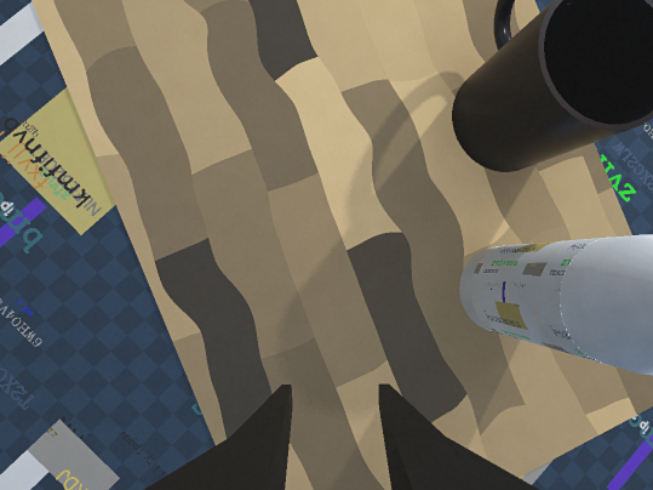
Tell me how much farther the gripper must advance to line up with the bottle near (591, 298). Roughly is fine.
3 cm
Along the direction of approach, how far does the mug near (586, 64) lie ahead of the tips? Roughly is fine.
15 cm
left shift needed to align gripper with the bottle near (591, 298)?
No
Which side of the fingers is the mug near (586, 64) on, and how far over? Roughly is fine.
15 cm right
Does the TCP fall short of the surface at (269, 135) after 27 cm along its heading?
No
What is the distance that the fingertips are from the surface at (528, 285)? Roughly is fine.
12 cm
